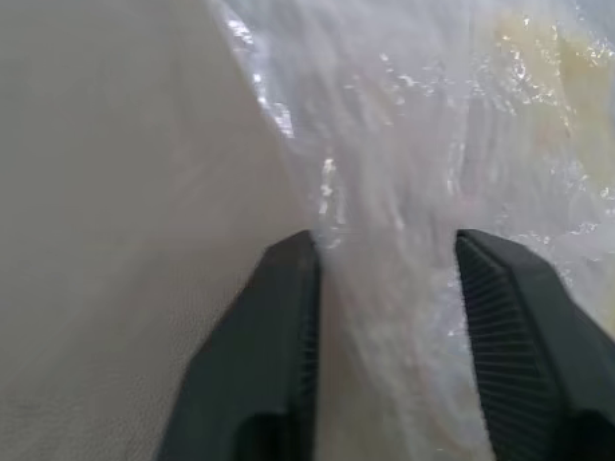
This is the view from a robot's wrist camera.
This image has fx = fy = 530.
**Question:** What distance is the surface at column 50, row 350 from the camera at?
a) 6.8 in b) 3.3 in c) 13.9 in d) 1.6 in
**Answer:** b

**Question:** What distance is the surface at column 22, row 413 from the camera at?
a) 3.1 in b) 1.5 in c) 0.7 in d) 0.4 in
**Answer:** a

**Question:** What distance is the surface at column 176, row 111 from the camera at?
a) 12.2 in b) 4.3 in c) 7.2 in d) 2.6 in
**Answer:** b

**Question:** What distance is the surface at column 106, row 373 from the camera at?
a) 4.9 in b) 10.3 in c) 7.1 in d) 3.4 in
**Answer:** d

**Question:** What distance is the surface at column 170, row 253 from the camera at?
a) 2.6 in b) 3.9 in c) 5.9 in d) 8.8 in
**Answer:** b

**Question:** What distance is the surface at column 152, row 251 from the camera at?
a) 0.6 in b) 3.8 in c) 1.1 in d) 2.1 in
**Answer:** b

